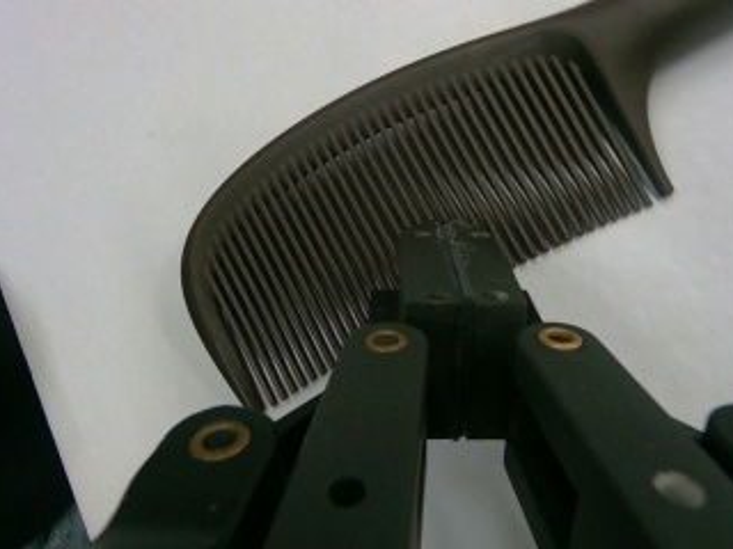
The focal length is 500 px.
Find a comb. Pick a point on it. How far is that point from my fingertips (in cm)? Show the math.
Where the fingertips would meet: pixel (446, 303), depth ≈ 11.2 cm
Comb: pixel (427, 147), depth ≈ 10.1 cm
Ahead = object depth − fingertip depth = 10.1 − 11.2 = -1.1 cm
Right of the fingertips ≈ -0.5 cm
Down from the fingertips ≈ -3.2 cm
Distance = √(ahead² + right² + down²) = √((-1.1)² + (-0.5)² + (-3.2)²) = 3.4 cm
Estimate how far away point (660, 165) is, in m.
0.106
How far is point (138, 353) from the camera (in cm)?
12.1
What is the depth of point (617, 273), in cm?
10.3
